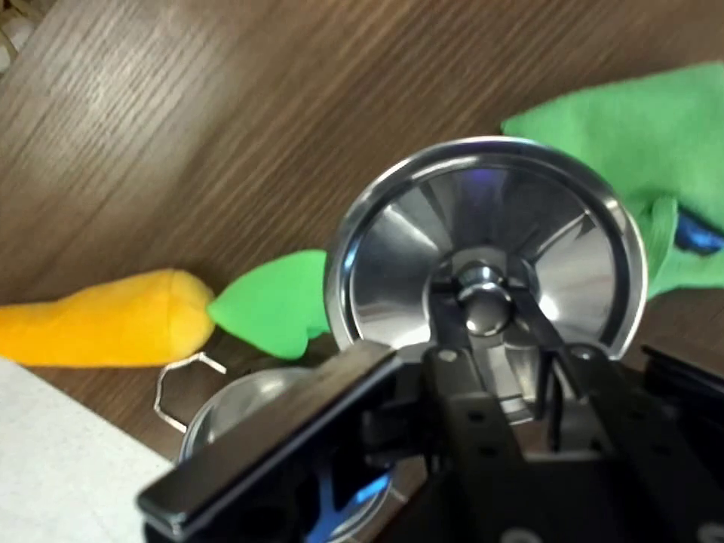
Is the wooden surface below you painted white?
No, it's brown.

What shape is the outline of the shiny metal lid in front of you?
Round

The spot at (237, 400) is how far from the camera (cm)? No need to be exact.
about 26 cm

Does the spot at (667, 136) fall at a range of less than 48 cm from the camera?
yes

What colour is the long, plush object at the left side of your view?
The long plush object is orange-yellow.

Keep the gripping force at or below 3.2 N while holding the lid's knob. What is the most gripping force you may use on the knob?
You may use at most 3.2 N of gripping force.

